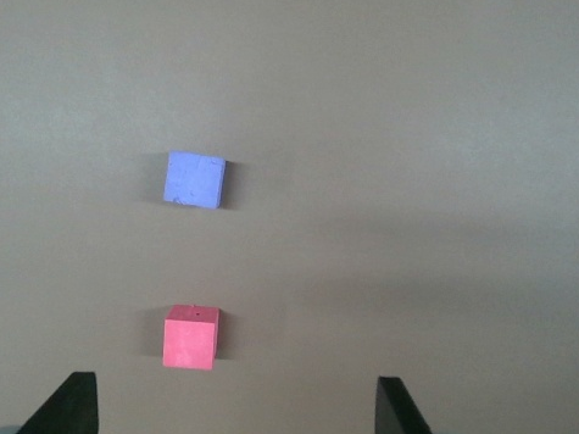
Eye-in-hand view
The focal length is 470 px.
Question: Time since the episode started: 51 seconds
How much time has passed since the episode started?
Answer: 51 seconds have passed since the episode started.

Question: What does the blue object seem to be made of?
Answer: It looks like painted wood, though that can't be confirmed from the photo alone.

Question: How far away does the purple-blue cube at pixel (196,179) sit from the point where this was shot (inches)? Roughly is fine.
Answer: 21 inches

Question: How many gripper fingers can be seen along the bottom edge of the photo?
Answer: Two gripper fingers can be seen.

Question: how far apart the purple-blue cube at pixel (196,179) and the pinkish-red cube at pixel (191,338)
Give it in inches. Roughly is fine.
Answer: 7 inches

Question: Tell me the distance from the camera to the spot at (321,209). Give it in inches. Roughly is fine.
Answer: 24 inches

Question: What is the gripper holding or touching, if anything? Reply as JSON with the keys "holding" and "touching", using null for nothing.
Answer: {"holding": null, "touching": null}

